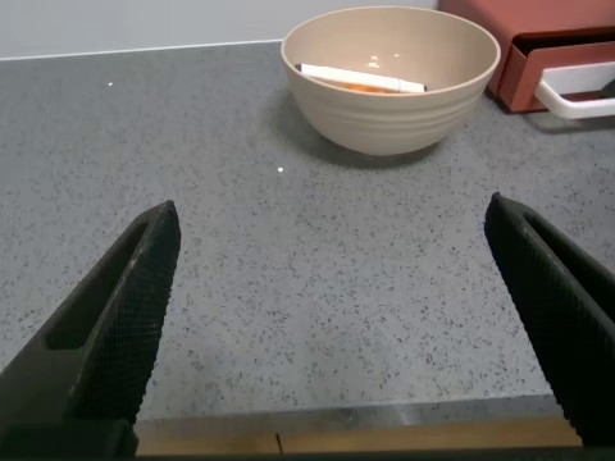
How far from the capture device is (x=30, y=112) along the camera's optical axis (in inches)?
20.37

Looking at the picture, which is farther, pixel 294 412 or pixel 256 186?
pixel 256 186

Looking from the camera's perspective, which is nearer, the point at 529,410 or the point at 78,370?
the point at 78,370

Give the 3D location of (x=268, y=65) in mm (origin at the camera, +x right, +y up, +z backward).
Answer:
(-56, 237, -594)

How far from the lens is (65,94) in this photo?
1.804ft

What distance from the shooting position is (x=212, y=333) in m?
0.29

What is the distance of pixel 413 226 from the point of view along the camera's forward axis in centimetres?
37.4

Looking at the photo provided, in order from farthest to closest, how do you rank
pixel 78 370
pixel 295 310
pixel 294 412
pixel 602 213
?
pixel 602 213 → pixel 295 310 → pixel 294 412 → pixel 78 370

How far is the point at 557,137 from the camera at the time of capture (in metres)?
0.47

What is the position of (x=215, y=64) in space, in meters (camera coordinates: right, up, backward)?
(-0.134, 0.243, -0.601)

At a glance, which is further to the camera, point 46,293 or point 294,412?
point 46,293

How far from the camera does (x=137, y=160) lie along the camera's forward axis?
1.438ft

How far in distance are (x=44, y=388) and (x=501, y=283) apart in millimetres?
332

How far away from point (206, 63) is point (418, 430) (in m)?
0.55

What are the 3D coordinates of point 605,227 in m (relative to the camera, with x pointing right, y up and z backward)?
(0.264, 0.003, -0.369)

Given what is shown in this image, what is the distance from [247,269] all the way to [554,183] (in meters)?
0.31

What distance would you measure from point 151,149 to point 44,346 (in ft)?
1.37

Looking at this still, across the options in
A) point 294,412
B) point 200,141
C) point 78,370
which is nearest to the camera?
point 78,370

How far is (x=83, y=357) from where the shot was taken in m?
0.07

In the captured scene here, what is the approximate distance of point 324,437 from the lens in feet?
0.86

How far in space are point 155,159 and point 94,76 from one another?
0.25 meters

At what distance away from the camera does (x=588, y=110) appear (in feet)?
1.35

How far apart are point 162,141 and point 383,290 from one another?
301 millimetres
